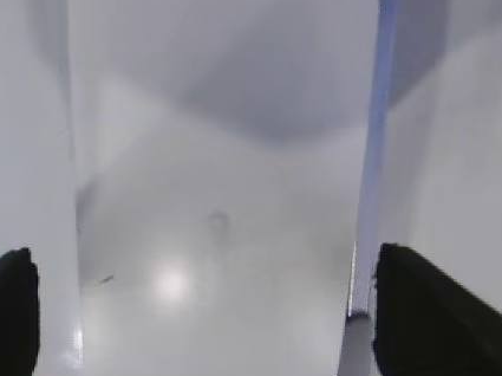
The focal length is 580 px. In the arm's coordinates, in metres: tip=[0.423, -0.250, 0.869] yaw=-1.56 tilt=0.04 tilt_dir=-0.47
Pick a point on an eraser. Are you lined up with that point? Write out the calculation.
Eraser: at (220, 186)
Going straight down, the gripper lands at: (204, 271)
Error right in the image ≈ 0.003 m
Error up in the image ≈ 0.019 m
Image right, in the arm's axes = (cos(yaw), sin(yaw)) = (cos(-1.56), sin(-1.56)) = (0.011, -1.000)
Image up, in the arm's axes = (-sin(yaw), cos(yaw)) = (1.000, 0.011)
Move = error right · image right + error up · image up = 0.003 · (0.011, -1.000) + 0.019 · (1.000, 0.011) = (0.019, -0.003) m
Target = tip + move = (0.423, -0.250) + (0.019, -0.003) = (0.442, -0.253) m
Distance to move = √(0.019² + (-0.003)²) = 0.019 m
Lined up (within 0.02 m)? 0.019 < 0.02, so yes
